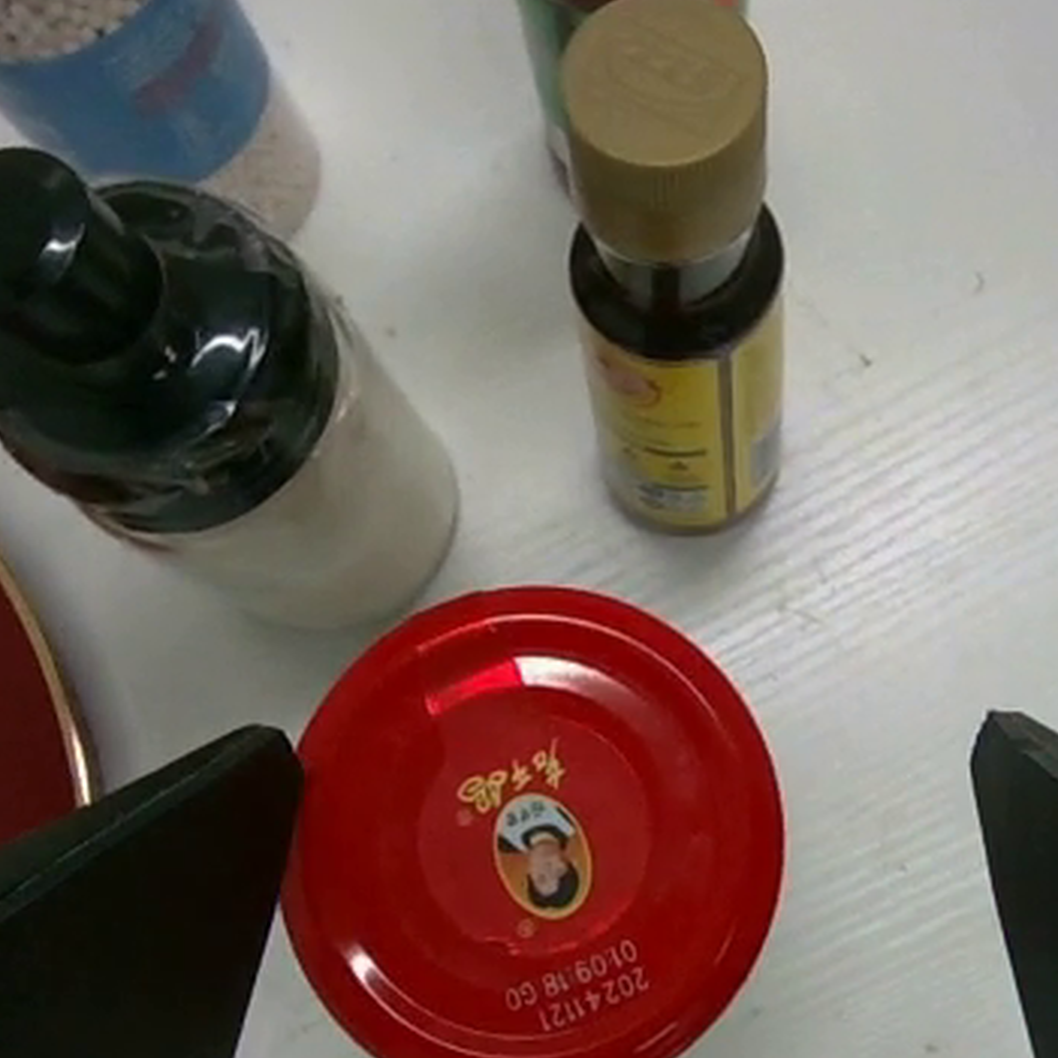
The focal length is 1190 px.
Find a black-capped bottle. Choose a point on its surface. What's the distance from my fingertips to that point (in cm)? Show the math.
Where the fingertips would meet: pixel (631, 749), depth ≈ 14.9 cm
Black-capped bottle: pixel (173, 375), depth ≈ 18.8 cm
Ahead = object depth − fingertip depth = 18.8 − 14.9 = 3.9 cm
Right of the fingertips ≈ -7.4 cm
Down from the fingertips ≈ -5.4 cm
Distance = √(ahead² + right² + down²) = √(3.9² + (-7.4)² + (-5.4)²) = 10.0 cm
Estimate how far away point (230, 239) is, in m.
0.196
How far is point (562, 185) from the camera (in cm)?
32.1
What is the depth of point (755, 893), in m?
0.140
